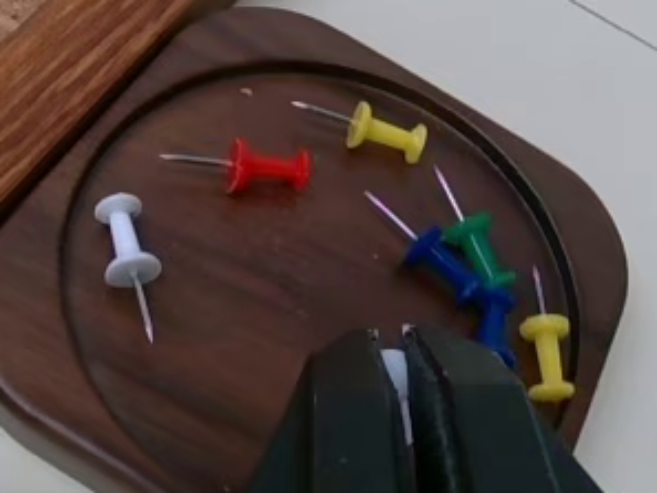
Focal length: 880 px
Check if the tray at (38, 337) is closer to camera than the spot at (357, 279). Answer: yes
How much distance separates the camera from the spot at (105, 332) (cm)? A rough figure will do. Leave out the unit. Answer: 12
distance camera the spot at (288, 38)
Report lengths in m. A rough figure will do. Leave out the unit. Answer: 0.15
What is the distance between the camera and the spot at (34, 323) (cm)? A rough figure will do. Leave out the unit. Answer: 12
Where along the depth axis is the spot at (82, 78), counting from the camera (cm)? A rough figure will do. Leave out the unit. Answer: 13
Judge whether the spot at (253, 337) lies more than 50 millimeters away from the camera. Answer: yes
